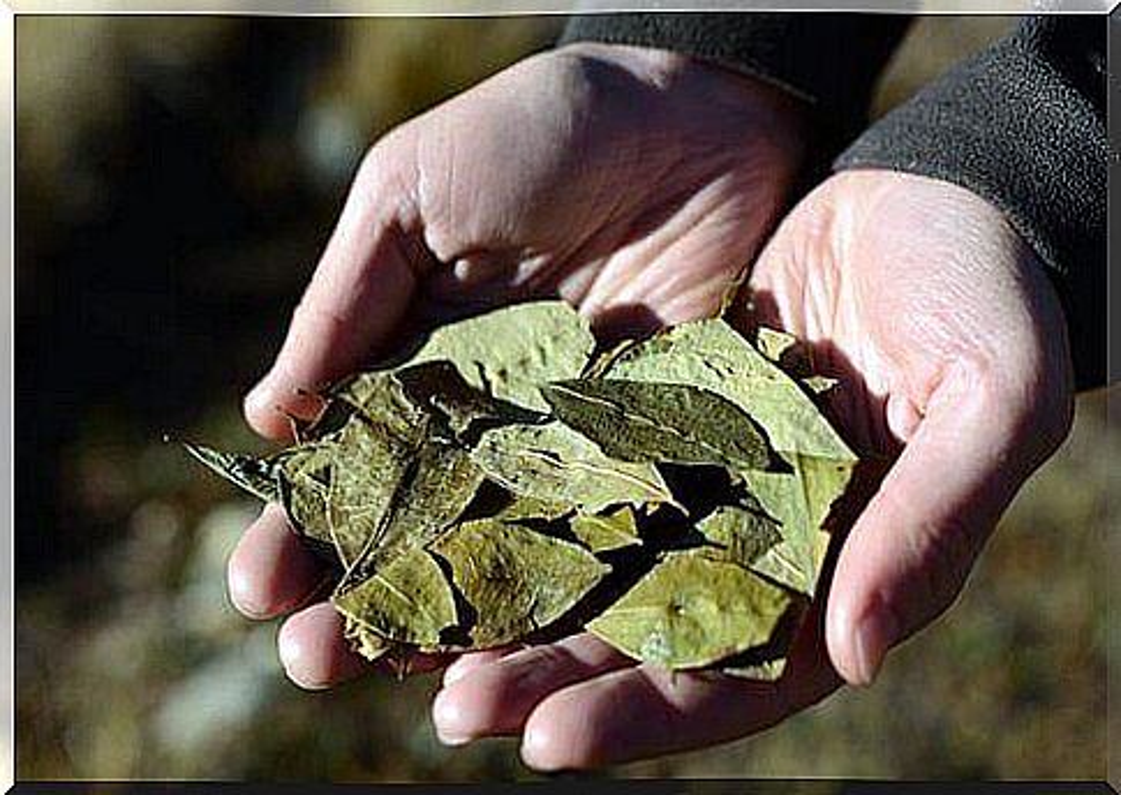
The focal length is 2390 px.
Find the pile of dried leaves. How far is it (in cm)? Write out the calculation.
Position in the image: (569, 491)
Endpoints: (190, 449), (842, 491)
Apparent size = √((842 − 190)² + (491 − 449)²) = 653 px
Physical size ≈ 15.5 cm
Depth = focal length × physical size ÷ apparent size = 2390 × 15.5 ÷ 653 = 56.7 cm
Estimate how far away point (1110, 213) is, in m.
0.62
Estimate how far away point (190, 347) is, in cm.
83.5
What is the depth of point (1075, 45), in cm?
63.8
